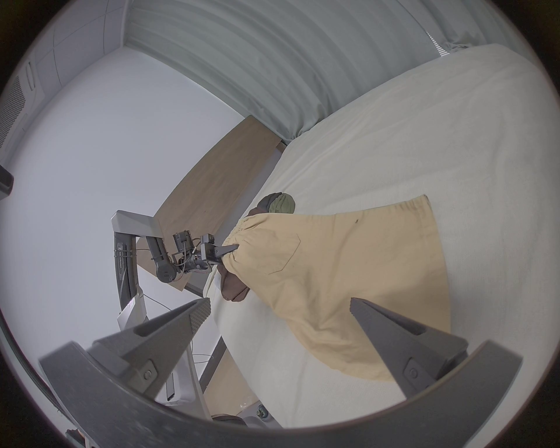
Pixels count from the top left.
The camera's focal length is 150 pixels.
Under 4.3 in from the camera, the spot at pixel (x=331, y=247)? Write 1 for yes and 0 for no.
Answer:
0
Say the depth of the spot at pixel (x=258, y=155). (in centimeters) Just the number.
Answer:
120.6
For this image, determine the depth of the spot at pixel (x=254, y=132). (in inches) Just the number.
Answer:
48.0
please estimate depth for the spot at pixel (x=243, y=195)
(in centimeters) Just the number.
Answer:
111.1
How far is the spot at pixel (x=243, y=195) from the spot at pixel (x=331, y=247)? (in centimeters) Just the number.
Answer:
95.2
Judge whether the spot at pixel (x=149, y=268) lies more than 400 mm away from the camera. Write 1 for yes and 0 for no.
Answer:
1
